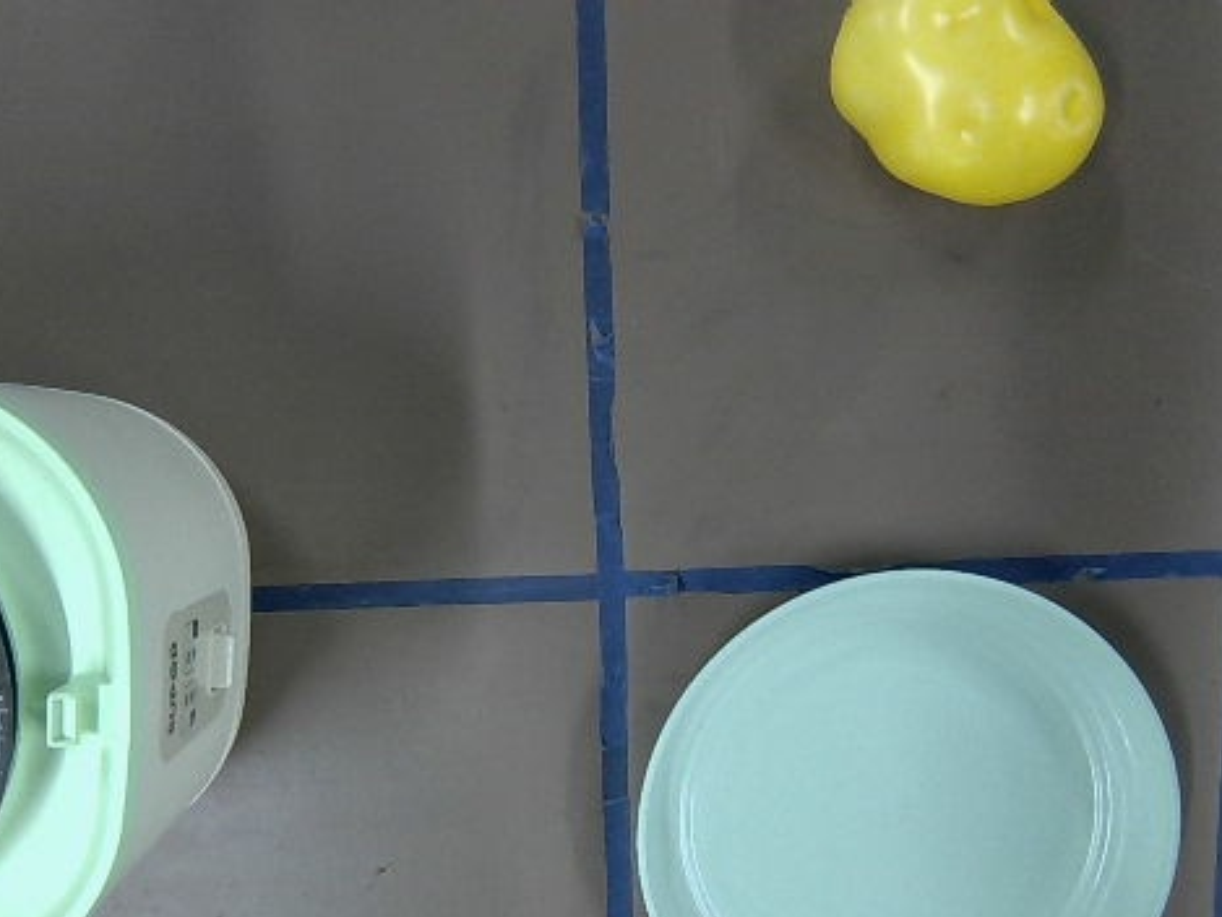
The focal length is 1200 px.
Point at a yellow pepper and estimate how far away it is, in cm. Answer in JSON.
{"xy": [973, 97], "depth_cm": 38.3}
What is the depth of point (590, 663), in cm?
46.2
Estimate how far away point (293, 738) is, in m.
0.468
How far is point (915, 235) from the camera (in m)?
0.434
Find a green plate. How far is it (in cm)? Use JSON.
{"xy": [910, 840], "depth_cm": 46.5}
